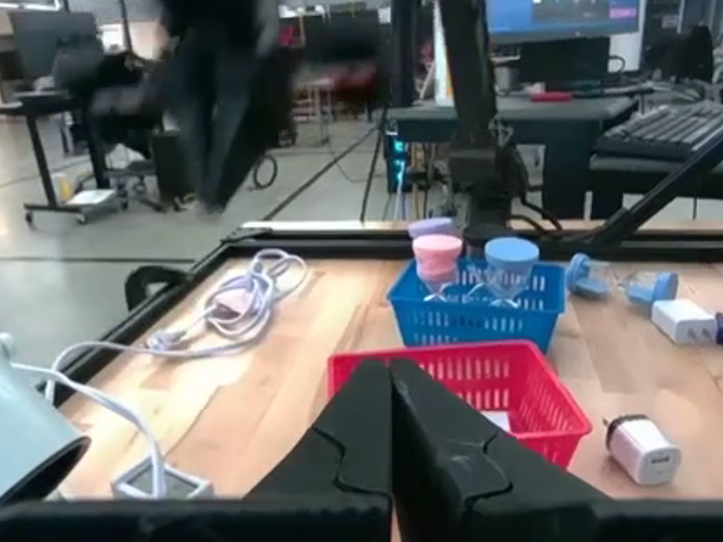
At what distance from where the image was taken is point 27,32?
133.29 inches

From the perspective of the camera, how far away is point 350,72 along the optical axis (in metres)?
0.310

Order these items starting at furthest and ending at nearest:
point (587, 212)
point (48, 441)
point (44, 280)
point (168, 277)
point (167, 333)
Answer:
point (44, 280), point (587, 212), point (168, 277), point (167, 333), point (48, 441)

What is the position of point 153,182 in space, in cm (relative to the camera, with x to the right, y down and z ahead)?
(-164.0, -69.2, 439.2)

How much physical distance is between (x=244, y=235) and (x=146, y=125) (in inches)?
19.52

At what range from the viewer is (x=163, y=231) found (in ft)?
12.343

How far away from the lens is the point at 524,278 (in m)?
0.483

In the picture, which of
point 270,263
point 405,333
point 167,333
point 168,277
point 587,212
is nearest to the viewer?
point 405,333

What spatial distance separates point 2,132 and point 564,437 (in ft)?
21.409

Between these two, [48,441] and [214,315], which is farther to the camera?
[214,315]

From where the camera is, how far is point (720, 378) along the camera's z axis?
46.3 cm

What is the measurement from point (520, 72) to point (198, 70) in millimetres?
1085

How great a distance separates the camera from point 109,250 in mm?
3479

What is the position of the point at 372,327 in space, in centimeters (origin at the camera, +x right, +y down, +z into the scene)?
(1.0, 5.9, 58.3)

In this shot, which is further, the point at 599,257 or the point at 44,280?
the point at 44,280

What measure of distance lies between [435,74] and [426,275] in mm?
750

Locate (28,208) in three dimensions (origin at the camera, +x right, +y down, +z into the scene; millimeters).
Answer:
(-2634, -491, 4363)

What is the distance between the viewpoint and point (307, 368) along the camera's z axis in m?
0.514

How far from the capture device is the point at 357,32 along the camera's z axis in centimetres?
29.7

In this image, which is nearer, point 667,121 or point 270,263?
point 270,263

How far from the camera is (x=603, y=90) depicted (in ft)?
3.915

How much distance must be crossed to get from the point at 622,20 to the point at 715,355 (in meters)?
1.050

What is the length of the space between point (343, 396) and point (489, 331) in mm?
419
